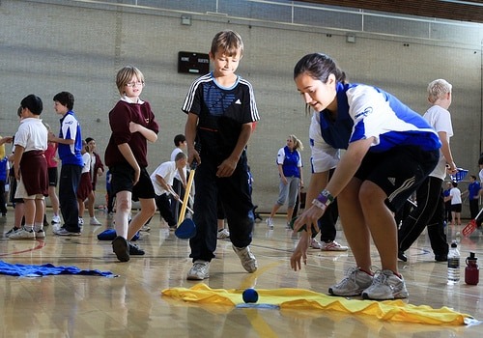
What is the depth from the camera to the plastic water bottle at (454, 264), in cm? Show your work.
Edge pixels: (453, 240), (453, 284)
Actual span across the view ≈ 28.4 cm
Span in the image = 284 − 240 = 44 px
Focal length ≈ 650 px
Distance = focal length × actual span / span in the image = 650 × 28.4 / 44 = 419.5 cm
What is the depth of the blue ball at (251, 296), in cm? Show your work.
Edge pixels: (242, 295), (258, 295)
Actual span across the view ≈ 7.5 cm
Span in the image = 258 − 242 = 16 px
Distance = focal length × actual span / span in the image = 650 × 7.5 / 16 = 304.7 cm
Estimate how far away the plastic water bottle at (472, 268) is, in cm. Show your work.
Edge pixels: (472, 252), (471, 285)
Actual span across the view ≈ 21.1 cm
Span in the image = √((472 − 471)² + (285 − 252)²) = 33 px
Distance = focal length × actual span / span in the image = 650 × 21.1 / 33 = 415.6 cm
